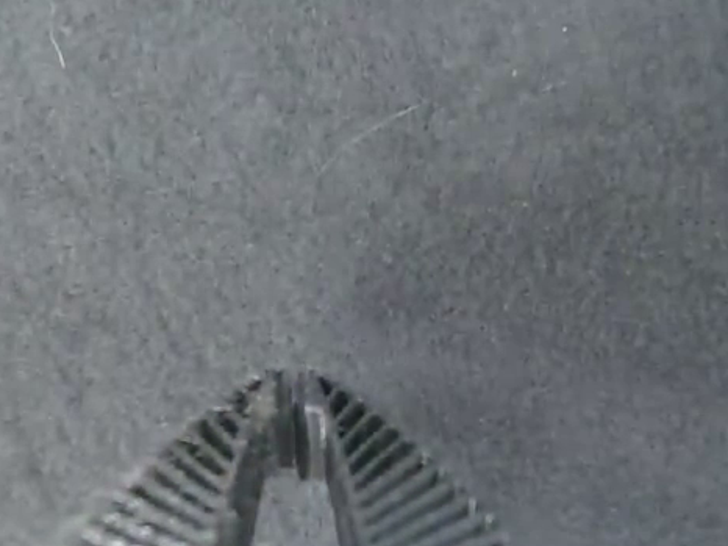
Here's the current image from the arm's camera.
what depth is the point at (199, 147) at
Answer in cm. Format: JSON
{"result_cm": 14.8}
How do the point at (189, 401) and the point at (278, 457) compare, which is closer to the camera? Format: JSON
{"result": "point at (278, 457)"}
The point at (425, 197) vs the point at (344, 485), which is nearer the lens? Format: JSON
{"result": "point at (344, 485)"}
